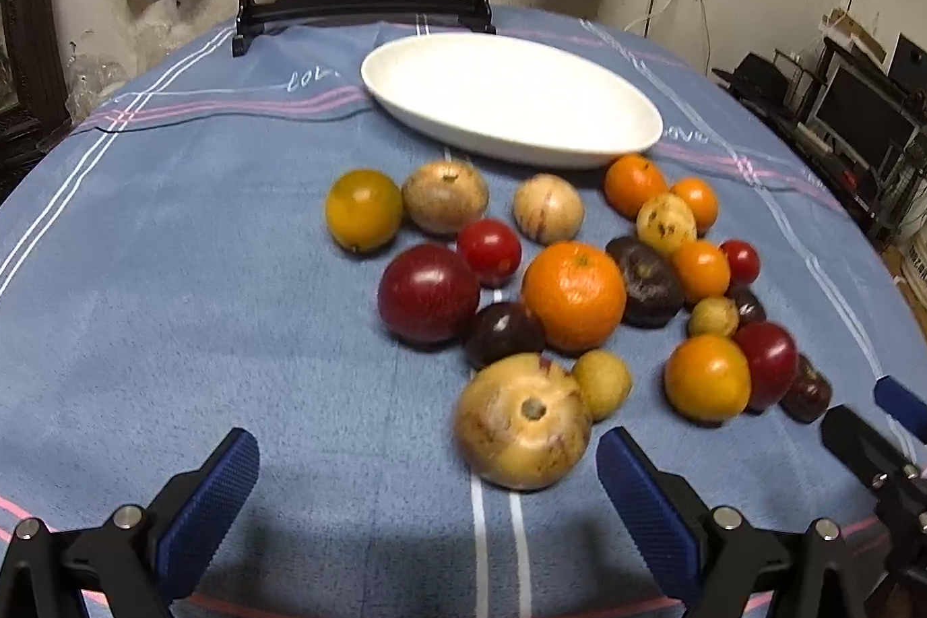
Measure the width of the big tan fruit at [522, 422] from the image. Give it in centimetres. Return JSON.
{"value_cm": 4.3}
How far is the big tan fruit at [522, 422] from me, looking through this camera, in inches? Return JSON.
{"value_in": 4.8}
